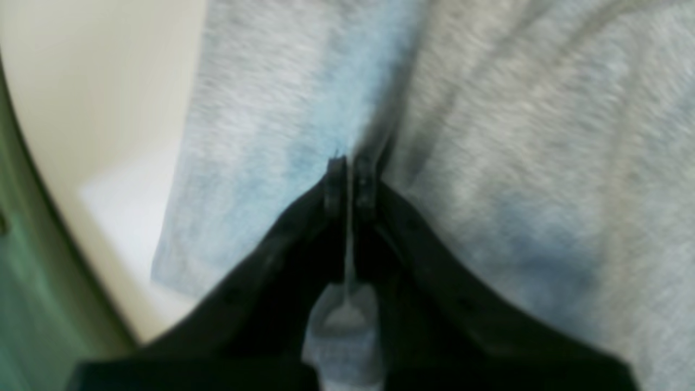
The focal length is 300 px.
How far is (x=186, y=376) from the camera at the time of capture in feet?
0.132

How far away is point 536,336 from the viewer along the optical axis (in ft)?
0.166
